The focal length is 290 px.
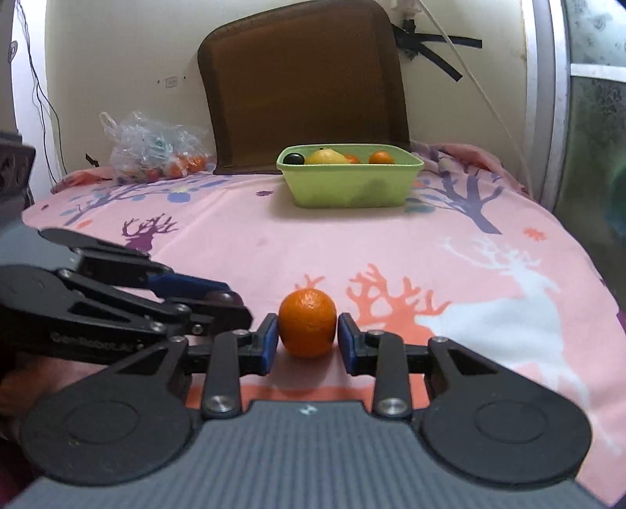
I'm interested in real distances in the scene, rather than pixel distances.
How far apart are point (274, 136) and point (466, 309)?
48.0cm

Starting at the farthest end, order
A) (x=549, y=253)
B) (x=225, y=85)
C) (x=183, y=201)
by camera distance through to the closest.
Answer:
(x=225, y=85)
(x=183, y=201)
(x=549, y=253)

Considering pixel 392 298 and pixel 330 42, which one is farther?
pixel 330 42

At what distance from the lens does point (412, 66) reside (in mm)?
428

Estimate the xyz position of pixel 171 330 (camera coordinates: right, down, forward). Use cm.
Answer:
(-5.8, 3.4, 11.3)

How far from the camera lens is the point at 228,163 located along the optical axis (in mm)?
585

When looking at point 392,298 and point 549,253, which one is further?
point 549,253

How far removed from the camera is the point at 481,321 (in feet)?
0.52

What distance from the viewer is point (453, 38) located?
0.38 metres

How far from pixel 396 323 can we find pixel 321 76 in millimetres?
462

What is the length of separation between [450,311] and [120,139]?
71.3 cm

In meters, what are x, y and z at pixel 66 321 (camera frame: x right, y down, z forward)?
(-0.085, 0.025, 0.075)

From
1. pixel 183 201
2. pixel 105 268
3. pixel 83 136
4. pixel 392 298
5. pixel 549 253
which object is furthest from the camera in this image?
pixel 83 136

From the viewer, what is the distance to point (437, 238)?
10.04 inches

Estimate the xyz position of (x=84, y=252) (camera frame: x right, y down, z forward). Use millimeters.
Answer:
(-137, 0, 141)

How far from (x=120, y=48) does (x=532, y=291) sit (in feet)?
2.97

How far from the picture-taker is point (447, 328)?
6.29 inches

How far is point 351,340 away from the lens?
107 mm

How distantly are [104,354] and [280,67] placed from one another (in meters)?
0.54

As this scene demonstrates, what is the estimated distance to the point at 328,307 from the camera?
0.14 metres

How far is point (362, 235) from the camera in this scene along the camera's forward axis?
0.883ft

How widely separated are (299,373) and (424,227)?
0.650 ft

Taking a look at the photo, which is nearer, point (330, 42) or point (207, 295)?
point (207, 295)
